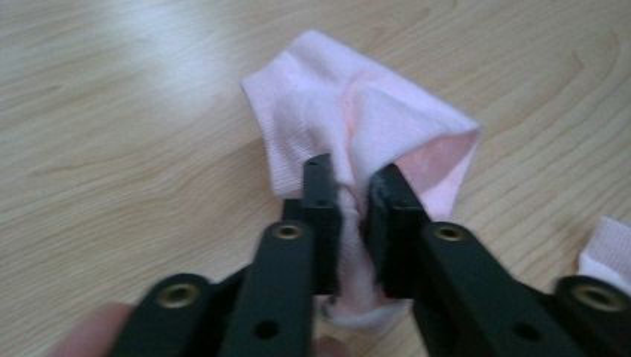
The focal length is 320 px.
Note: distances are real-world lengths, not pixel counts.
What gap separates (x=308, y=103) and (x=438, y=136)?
0.042 metres

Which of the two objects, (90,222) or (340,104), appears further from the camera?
(90,222)

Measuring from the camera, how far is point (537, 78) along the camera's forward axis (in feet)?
0.690

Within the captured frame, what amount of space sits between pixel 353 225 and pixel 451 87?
0.501ft

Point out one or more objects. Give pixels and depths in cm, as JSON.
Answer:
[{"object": "bunched pink sock", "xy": [357, 121], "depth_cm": 9.9}]

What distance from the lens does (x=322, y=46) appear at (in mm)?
121

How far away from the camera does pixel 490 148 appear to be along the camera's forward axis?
0.575 ft

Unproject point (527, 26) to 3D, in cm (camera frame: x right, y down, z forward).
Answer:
(16.2, -11.7, 24.4)

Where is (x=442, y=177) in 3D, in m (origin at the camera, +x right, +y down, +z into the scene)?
(0.042, 0.000, 0.106)

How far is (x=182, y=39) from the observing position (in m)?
0.214

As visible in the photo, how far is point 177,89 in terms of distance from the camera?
0.188 meters

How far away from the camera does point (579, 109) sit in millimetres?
196

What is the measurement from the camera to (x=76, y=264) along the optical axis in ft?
0.429

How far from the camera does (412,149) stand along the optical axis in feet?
0.313

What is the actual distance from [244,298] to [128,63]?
20.0 centimetres

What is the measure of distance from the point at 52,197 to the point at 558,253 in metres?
0.231

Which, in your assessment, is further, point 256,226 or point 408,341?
point 256,226
